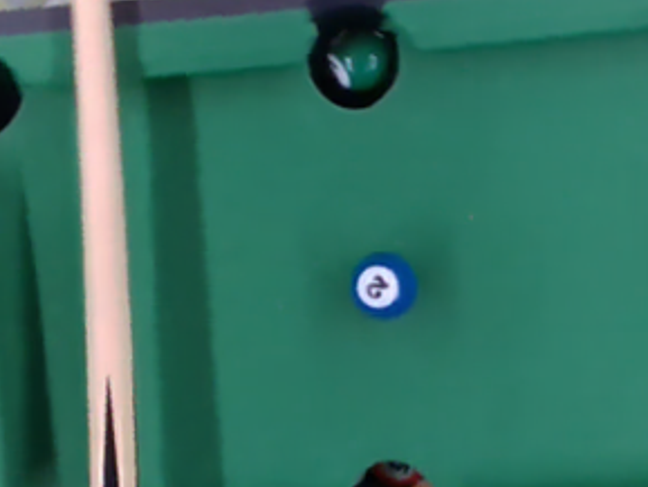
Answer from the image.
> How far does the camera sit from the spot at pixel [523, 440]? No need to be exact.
0.39 meters
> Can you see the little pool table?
yes
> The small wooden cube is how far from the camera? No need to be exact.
not found
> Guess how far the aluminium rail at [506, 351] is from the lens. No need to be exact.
not in this picture
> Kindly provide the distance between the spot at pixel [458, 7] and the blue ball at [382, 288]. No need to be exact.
0.10 meters
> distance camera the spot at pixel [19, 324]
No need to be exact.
0.38 meters
